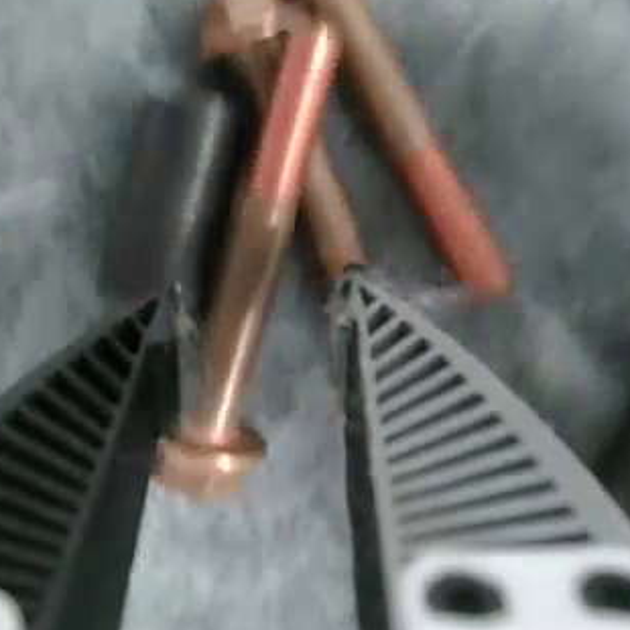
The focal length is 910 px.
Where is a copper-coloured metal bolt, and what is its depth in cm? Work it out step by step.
Position in the image: (204, 462)
Opposite edges: (198, 494), (338, 46)
Apparent size = √((338 − 198)² + (494 − 46)²) = 469 px
Real size ≈ 7.2 cm
Depth = focal length × real size / apparent size = 910 × 7.2 / 469 = 14.0 cm
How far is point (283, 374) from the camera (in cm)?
15.0
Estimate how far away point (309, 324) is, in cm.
15.1
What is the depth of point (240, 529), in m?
0.148
